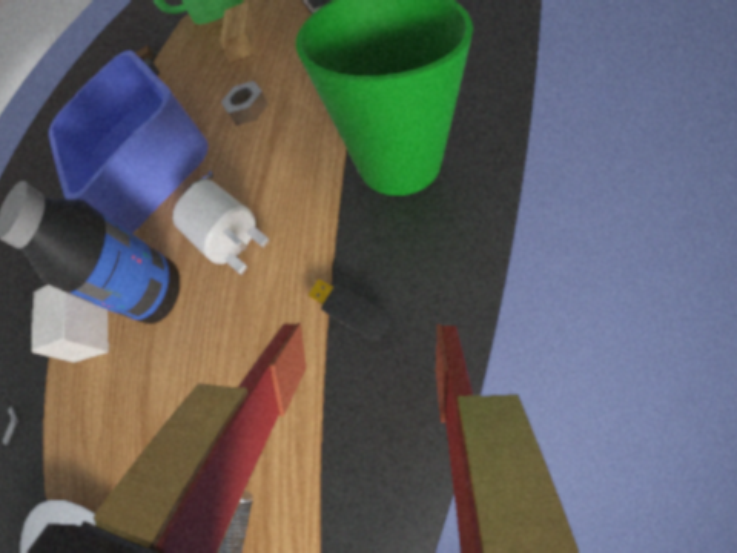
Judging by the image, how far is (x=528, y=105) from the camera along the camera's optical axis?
253 millimetres

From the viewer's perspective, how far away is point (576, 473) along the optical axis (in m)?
0.870

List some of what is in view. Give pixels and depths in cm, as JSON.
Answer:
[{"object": "block", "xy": [238, 33], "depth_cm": 29.4}, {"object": "bottle", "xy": [89, 255], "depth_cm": 16.1}, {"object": "cube", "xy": [68, 326], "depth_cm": 20.1}, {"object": "bin", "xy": [140, 157], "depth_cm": 22.9}, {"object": "charger", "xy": [217, 223], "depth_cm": 21.0}, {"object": "nut", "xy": [249, 108], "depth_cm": 26.8}]

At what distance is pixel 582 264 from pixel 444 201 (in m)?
1.042

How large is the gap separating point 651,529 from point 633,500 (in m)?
0.146

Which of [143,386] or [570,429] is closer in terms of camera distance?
[143,386]

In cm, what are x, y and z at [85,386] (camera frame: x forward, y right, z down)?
(23.2, -22.6, 8.4)

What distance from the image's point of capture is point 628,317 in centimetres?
98.6

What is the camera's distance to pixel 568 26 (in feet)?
4.744

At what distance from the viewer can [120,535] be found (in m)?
0.047

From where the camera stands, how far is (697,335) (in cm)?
91.4

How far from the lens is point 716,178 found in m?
1.071

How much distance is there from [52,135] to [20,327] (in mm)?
188

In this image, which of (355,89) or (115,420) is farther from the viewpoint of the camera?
(115,420)

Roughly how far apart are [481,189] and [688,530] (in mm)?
1393

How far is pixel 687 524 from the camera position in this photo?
717 mm

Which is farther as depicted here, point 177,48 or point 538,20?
point 177,48

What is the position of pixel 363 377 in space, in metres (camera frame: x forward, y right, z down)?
(0.208, -0.004, 0.057)
